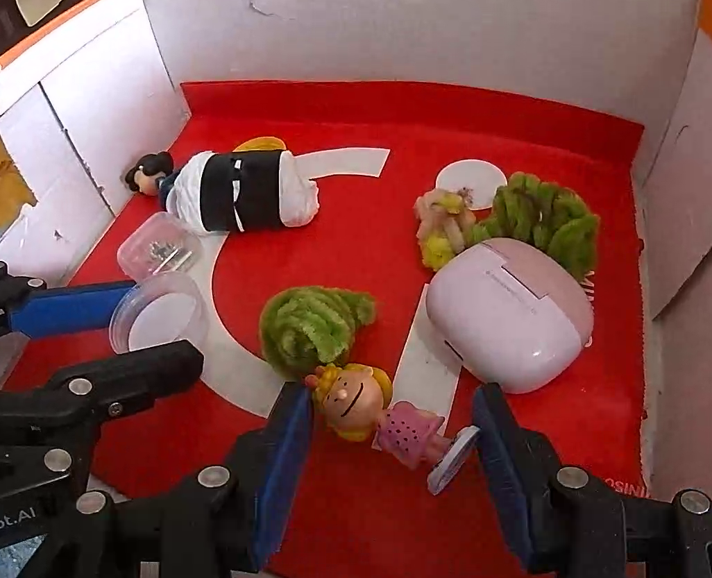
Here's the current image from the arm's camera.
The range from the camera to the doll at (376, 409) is 11 centimetres.
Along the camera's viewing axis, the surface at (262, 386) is 14 centimetres out.
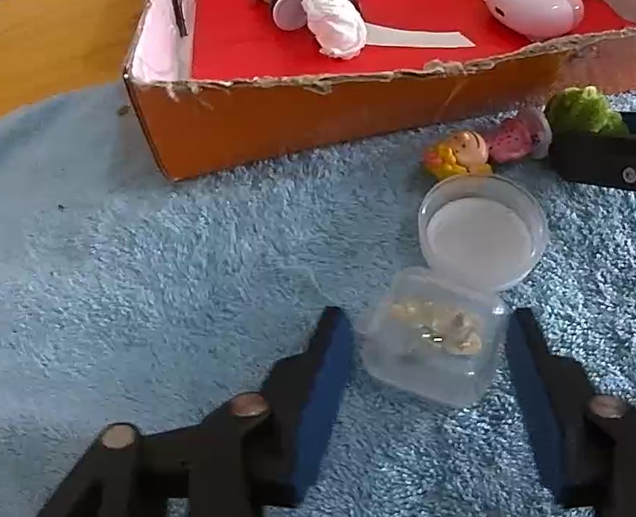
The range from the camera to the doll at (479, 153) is 14 centimetres.
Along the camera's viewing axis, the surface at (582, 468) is 6 centimetres out.
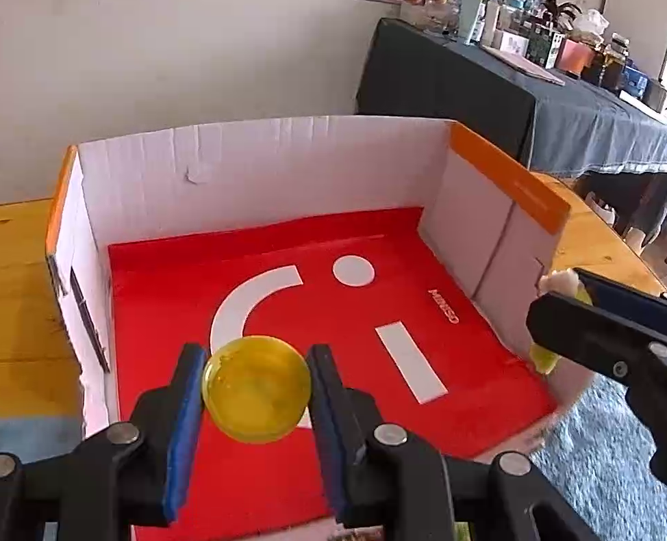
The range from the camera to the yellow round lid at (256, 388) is 11 centimetres.
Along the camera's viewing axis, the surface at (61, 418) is 19 centimetres out.
